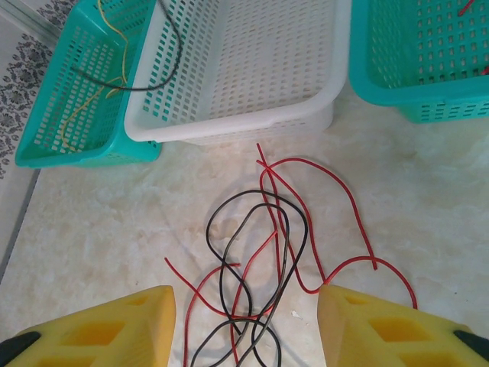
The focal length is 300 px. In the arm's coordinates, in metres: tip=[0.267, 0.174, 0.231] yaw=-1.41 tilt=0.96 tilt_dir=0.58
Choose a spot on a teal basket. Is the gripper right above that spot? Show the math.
Teal basket: pixel (420, 56)
Spot straight below the gripper: (368, 307)
Error right in the image ≈ 0.091 m
Error up in the image ≈ 0.246 m
Image right, in the arm's axes = (cos(yaw), sin(yaw)) = (cos(-1.41), sin(-1.41)) = (0.160, -0.987)
Image up, in the arm's axes = (-sin(yaw), cos(yaw)) = (0.987, 0.160)
Move = error right * image right + error up * image up = 0.091 * (0.160, -0.987) + 0.246 * (0.987, 0.160) = (0.257, -0.050) m
Goal = tip + move = (0.267, 0.174) + (0.257, -0.050) = (0.524, 0.124) m
Distance to move = sqrt(0.257^2 + (-0.050)^2) = 0.262 m
Lined up (within 0.02 m)? 0.262 >= 0.02, so no
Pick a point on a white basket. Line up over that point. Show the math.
White basket: pixel (262, 73)
Spot straight below the gripper: (368, 307)
Error right in the image ≈ -0.090 m
Error up in the image ≈ 0.300 m
Image right, in the arm's axes = (cos(yaw), sin(yaw)) = (cos(-1.41), sin(-1.41)) = (0.160, -0.987)
Image up, in the arm's axes = (-sin(yaw), cos(yaw)) = (0.987, 0.160)
Move = error right * image right + error up * image up = -0.090 * (0.160, -0.987) + 0.300 * (0.987, 0.160) = (0.282, 0.137) m
Goal = tip + move = (0.267, 0.174) + (0.282, 0.137) = (0.549, 0.311) m
Distance to move = sqrt(0.282^2 + 0.137^2) = 0.314 m
Lined up already (within 0.02 m)? 0.314 >= 0.02, so no
